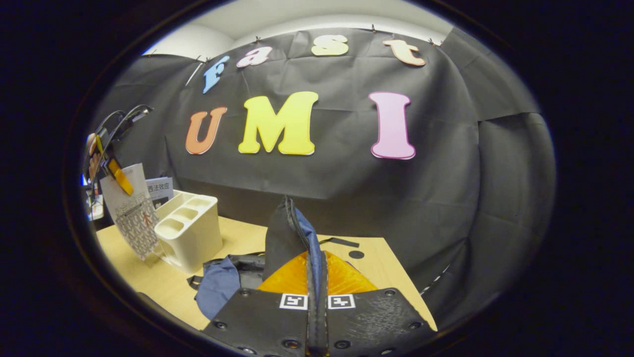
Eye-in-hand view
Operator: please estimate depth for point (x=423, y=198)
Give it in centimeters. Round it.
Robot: 51 centimeters.
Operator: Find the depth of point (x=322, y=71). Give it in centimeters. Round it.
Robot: 52 centimeters.
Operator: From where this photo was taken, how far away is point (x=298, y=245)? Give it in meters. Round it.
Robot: 0.15 meters.
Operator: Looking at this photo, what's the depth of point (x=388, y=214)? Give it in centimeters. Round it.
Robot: 57 centimeters.
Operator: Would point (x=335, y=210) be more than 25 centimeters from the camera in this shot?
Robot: Yes.
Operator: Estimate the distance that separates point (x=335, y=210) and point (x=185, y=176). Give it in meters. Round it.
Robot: 0.85 meters.
